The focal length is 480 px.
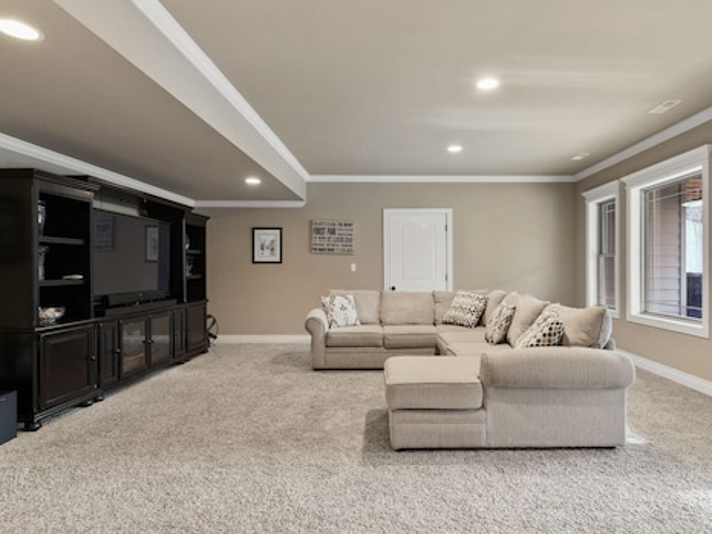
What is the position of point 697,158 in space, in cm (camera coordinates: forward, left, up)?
(404, -307, 98)

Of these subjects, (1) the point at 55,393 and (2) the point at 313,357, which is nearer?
(1) the point at 55,393

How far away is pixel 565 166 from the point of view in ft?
20.3

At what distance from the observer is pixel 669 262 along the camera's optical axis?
4.77 metres

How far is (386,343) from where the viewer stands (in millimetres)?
5225

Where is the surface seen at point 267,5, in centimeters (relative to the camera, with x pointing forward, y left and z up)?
(242, 44, 132)

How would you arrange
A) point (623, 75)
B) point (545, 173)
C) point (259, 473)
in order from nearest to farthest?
point (259, 473)
point (623, 75)
point (545, 173)

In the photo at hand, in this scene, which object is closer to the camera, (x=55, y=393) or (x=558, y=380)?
(x=558, y=380)

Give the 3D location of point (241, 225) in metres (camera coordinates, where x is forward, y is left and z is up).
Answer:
(7.21, 1.67, 0.62)

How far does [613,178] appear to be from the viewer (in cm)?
568

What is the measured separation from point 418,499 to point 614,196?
16.1 feet

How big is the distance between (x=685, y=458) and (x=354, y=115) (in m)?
3.46

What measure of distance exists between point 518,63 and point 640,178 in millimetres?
2806

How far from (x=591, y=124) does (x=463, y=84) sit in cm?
170

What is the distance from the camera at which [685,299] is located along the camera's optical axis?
452 centimetres

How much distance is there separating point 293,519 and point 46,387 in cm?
246

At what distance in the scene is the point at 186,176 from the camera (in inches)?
213

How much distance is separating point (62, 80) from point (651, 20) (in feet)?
10.4

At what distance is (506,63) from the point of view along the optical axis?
9.98 ft

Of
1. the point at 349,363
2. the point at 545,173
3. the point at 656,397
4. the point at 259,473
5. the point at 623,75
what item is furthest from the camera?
the point at 545,173

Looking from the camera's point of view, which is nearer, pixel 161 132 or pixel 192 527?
pixel 192 527

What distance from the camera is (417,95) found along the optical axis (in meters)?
3.67

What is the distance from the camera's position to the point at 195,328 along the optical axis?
6.15 m
